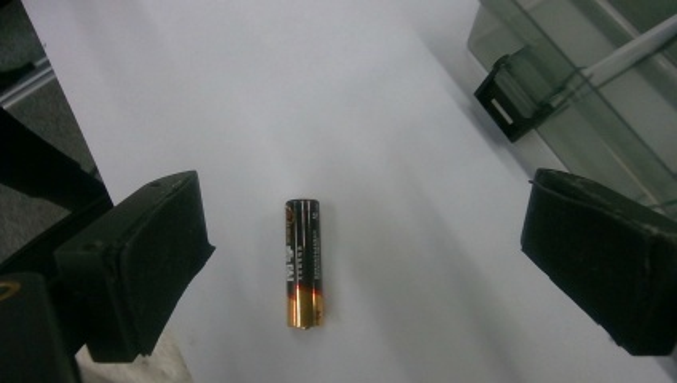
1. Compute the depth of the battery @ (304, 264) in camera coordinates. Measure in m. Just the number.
0.134
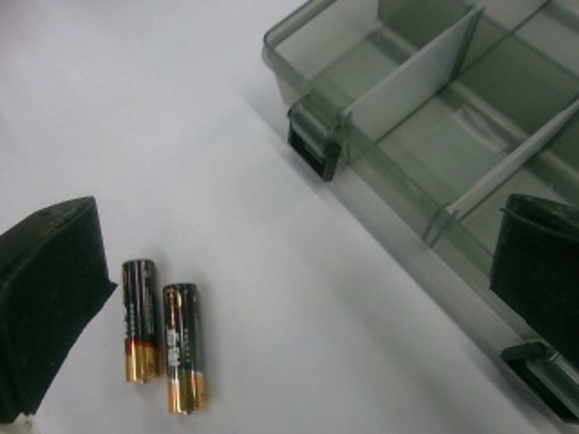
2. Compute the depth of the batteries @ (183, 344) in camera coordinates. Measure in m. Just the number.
0.152
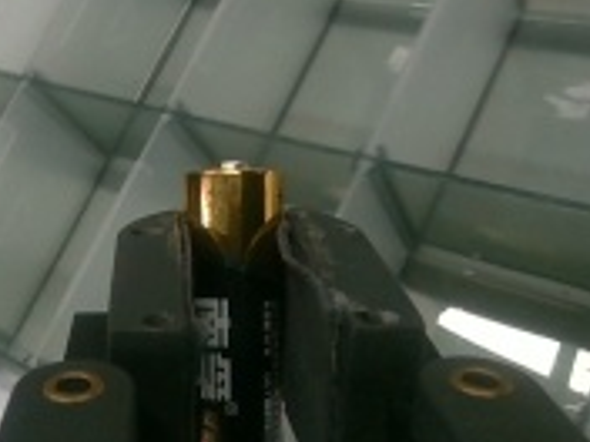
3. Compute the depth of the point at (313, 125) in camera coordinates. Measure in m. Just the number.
0.197
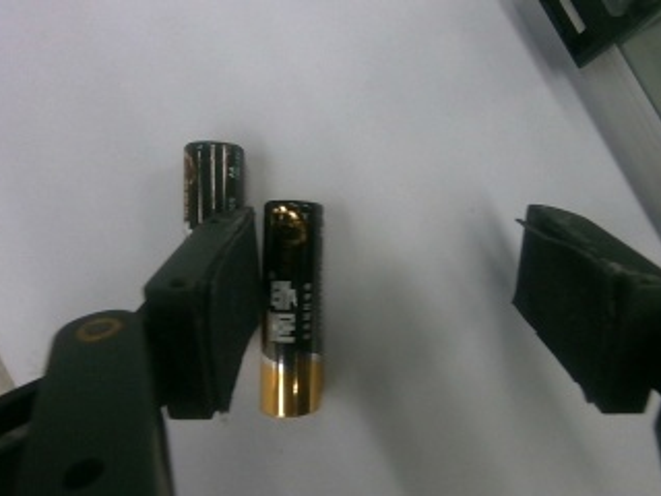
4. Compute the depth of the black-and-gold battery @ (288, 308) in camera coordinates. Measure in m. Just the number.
0.102
